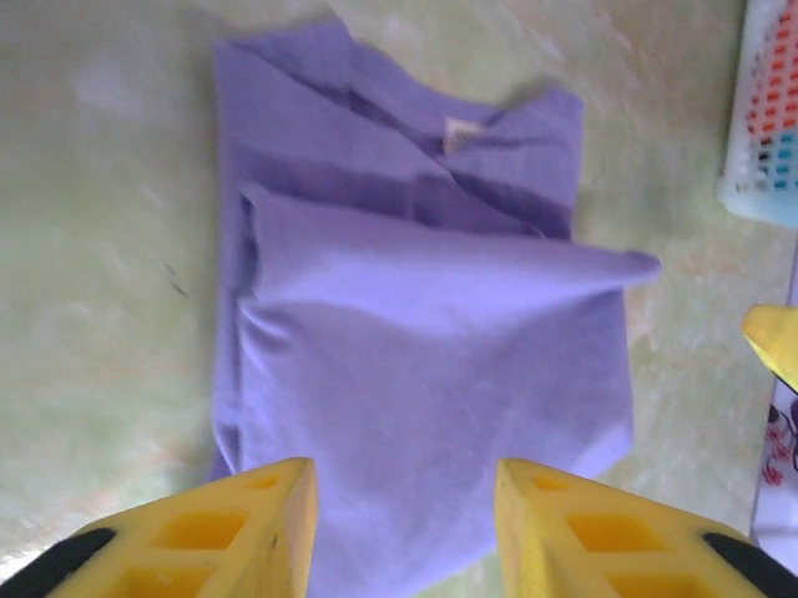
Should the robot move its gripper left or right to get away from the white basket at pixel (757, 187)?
left

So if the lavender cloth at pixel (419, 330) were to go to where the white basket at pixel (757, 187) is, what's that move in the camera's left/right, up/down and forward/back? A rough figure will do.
right 0.26 metres, up 0.10 metres, forward 0.16 metres

